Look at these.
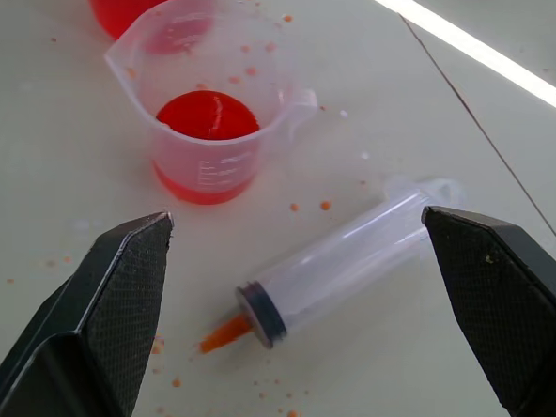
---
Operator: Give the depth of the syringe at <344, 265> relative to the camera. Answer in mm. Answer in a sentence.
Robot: The syringe at <344, 265> is at a depth of 227 millimeters.
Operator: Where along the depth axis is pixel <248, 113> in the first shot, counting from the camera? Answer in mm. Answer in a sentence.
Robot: The camera is separated from pixel <248, 113> in the first shot by 222 millimeters.
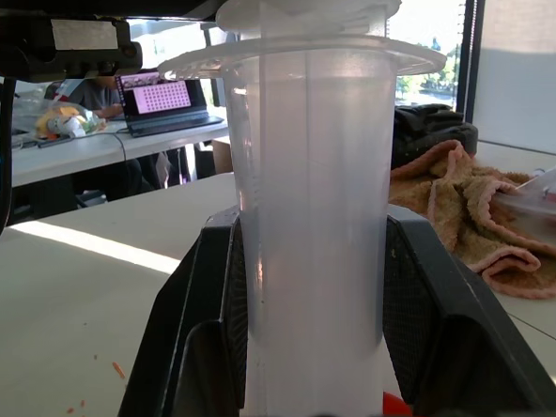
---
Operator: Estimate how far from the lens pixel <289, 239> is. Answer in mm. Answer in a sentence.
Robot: Pixel <289, 239> appears at a camera distance of 76 millimeters.
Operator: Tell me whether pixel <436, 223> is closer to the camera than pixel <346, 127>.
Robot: No
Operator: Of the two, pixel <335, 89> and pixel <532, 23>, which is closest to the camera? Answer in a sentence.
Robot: Of pixel <335, 89> and pixel <532, 23>, the shallower in depth is pixel <335, 89>.
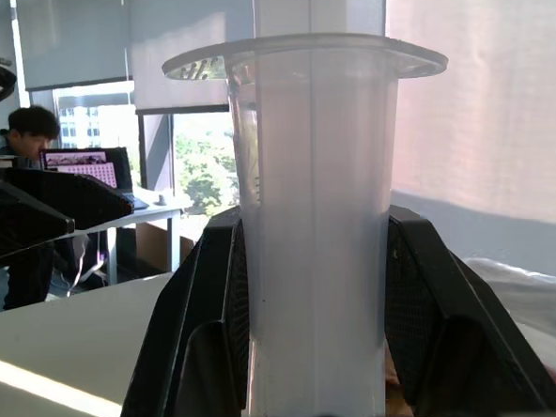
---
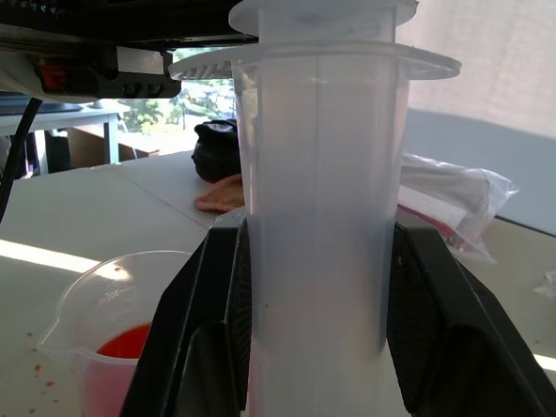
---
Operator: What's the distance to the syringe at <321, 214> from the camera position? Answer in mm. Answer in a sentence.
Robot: From where the picture was taken, the syringe at <321, 214> is about 77 millimeters away.
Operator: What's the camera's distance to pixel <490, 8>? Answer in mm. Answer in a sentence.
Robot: Measured from the camera, pixel <490, 8> is 635 millimeters away.
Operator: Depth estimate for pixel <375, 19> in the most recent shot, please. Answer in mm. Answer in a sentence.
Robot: Pixel <375, 19> in the most recent shot sits 73 millimeters from the camera.
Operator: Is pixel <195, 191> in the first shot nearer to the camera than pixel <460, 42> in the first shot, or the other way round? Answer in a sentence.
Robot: Between pixel <460, 42> in the first shot and pixel <195, 191> in the first shot, the one more in the foreground is pixel <195, 191> in the first shot.
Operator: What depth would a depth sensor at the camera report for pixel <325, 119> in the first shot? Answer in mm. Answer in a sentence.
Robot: The range from the camera to pixel <325, 119> in the first shot is 272 millimeters.
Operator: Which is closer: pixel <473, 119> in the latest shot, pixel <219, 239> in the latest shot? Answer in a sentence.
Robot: In the comparison between pixel <473, 119> in the latest shot and pixel <219, 239> in the latest shot, the closer to the camera is pixel <219, 239> in the latest shot.
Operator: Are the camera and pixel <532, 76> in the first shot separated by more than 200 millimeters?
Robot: Yes
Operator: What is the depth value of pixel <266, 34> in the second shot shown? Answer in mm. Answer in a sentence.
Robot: Along the camera's viewing axis, pixel <266, 34> in the second shot shown is 72 millimeters out.
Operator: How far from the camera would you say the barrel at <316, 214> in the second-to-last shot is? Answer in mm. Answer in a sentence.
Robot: The barrel at <316, 214> in the second-to-last shot lies at roughly 75 millimeters from the camera.
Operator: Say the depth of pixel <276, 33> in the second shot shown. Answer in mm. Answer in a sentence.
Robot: The distance from the camera to pixel <276, 33> in the second shot shown is 71 millimeters.
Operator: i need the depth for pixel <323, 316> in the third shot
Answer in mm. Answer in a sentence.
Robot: The depth of pixel <323, 316> in the third shot is 83 millimeters.
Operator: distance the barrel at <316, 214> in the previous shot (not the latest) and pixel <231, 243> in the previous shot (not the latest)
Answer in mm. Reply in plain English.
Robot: Straight-line distance, the barrel at <316, 214> in the previous shot (not the latest) to pixel <231, 243> in the previous shot (not the latest): 18 millimeters.
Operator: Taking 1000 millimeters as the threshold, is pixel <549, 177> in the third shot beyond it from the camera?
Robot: No
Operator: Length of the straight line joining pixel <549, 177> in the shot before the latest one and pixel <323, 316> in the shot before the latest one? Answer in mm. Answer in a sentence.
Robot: The direct distance between pixel <549, 177> in the shot before the latest one and pixel <323, 316> in the shot before the latest one works out to 679 millimeters.
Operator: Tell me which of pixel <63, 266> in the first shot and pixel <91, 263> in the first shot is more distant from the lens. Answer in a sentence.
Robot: Seen from the camera, of pixel <63, 266> in the first shot and pixel <91, 263> in the first shot the further one is pixel <63, 266> in the first shot.
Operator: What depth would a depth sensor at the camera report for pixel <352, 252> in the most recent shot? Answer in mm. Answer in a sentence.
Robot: The depth of pixel <352, 252> in the most recent shot is 79 millimeters.
